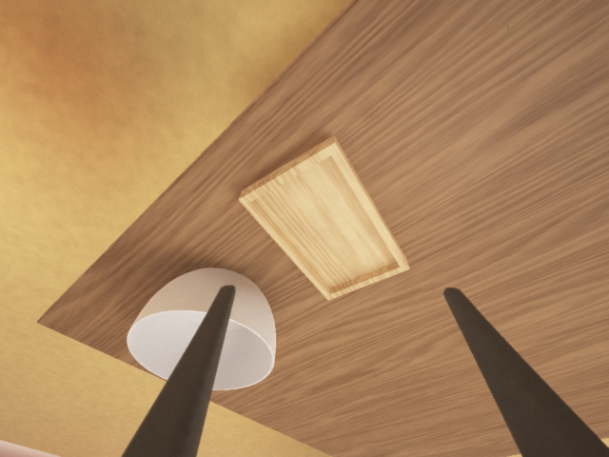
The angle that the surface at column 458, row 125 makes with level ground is 0 deg.
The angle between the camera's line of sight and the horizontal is 53 deg.
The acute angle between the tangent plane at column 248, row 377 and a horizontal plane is 89 deg.
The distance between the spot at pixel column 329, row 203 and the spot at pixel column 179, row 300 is 19.1 centimeters.
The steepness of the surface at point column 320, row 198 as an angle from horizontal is 0 deg.
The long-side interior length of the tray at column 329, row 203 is 16.5 centimeters.
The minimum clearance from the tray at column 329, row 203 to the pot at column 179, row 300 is 6.3 centimeters.
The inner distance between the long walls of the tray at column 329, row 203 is 9.5 centimeters.
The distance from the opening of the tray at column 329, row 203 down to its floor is 1.1 centimeters.
